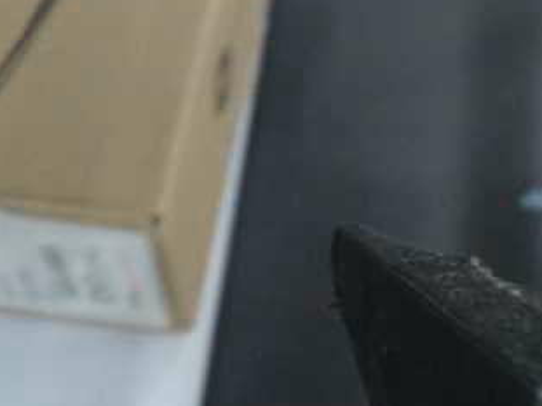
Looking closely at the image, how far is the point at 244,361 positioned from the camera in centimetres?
38.7

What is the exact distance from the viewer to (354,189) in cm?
42.1

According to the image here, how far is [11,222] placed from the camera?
325mm

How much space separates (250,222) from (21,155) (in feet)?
0.372

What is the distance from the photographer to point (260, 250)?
0.409 metres

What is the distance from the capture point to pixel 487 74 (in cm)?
44.5

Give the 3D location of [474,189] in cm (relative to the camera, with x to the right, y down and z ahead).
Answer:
(7.5, -0.5, 41.9)

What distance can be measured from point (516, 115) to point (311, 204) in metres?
0.087

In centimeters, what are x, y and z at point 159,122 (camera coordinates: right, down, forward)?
(-3.3, -2.4, 33.1)

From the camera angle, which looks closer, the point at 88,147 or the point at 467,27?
the point at 88,147

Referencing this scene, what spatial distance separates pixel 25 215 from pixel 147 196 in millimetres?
37

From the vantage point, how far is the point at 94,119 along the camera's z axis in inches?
13.09

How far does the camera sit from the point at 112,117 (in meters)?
0.332

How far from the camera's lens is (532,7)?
0.460 meters

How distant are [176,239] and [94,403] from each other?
0.224 ft

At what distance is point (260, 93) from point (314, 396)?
129 mm

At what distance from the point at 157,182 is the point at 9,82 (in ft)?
0.202

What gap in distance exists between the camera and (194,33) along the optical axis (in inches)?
13.73

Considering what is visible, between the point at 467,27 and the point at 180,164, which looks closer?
the point at 180,164

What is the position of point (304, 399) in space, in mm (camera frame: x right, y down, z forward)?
(11, 67, 379)
